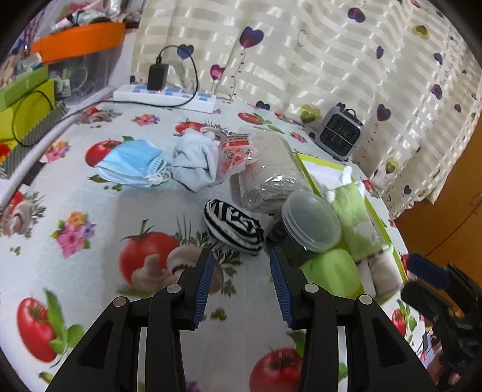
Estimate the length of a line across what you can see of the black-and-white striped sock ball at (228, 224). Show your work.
Actual span ≈ 6.8 cm
Edge pixels: (204, 209), (262, 245)
Span in the image = √((262 - 204)² + (245 - 209)²) = 68 px
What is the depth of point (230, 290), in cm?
16.3
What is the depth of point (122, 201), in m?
0.181
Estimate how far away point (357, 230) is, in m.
0.199
